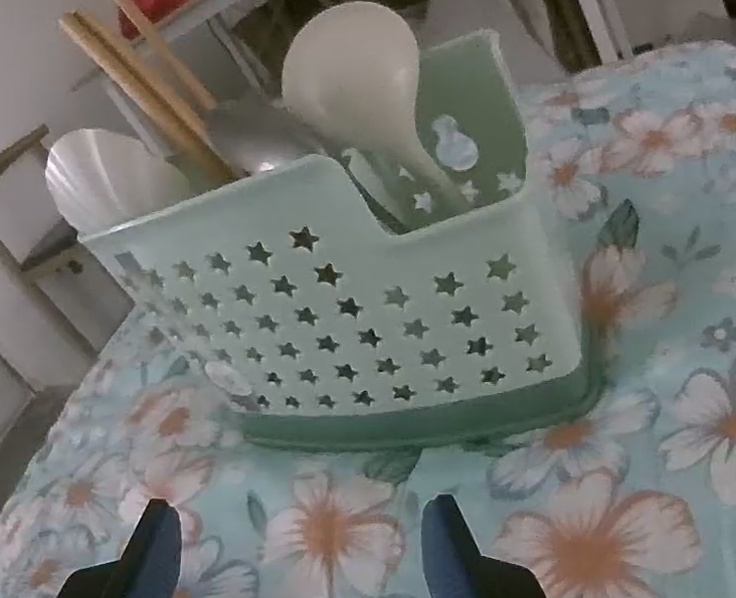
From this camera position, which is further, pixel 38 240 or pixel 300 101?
pixel 38 240

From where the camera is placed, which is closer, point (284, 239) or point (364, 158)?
point (284, 239)

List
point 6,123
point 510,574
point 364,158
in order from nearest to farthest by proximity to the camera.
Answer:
point 510,574
point 364,158
point 6,123

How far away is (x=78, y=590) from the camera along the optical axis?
3.17 inches

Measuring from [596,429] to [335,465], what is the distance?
111mm

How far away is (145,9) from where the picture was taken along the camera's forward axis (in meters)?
1.299

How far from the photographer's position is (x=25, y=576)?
0.958ft

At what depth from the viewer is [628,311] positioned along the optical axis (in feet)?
0.837

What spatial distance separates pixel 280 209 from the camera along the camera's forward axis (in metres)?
0.193

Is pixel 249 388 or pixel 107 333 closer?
pixel 249 388

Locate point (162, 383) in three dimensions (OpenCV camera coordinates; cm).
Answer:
(-13.6, 5.5, 39.3)

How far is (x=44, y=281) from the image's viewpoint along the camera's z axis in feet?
5.450

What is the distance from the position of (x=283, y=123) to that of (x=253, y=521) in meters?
0.167

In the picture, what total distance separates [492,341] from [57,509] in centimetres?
27.2

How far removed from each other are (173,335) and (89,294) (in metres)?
1.702

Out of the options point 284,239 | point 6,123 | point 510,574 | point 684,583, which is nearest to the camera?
point 510,574

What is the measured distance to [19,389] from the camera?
1.804 metres

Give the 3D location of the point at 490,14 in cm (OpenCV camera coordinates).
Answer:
(32.5, -73.5, 146.0)

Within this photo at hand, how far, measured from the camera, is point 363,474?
0.818 feet

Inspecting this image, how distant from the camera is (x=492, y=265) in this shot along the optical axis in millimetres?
197

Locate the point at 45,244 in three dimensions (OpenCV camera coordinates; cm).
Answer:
(-92.6, -17.6, 162.3)

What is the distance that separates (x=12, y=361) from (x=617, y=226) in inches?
76.18

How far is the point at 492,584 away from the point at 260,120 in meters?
0.160
